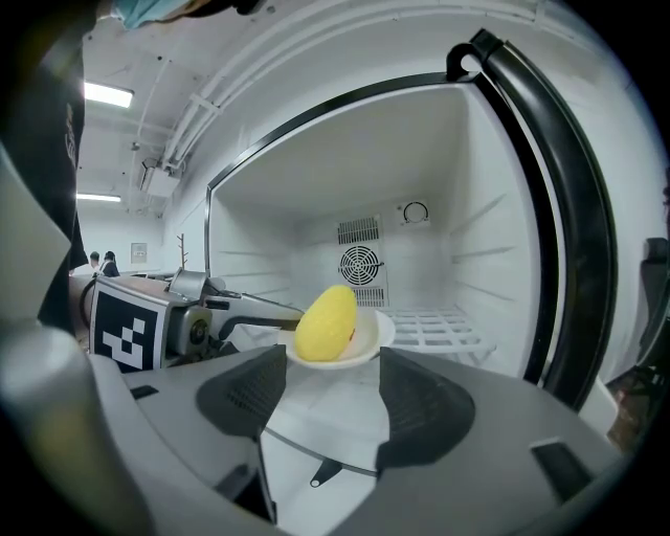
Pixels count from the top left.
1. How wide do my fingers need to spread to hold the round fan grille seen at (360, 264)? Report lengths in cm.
8.2 cm.
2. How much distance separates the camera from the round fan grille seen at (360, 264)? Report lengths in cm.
31.7 cm.
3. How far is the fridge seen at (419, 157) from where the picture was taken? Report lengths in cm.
16.9 cm.
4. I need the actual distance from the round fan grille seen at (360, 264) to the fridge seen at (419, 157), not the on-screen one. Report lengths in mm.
211 mm.
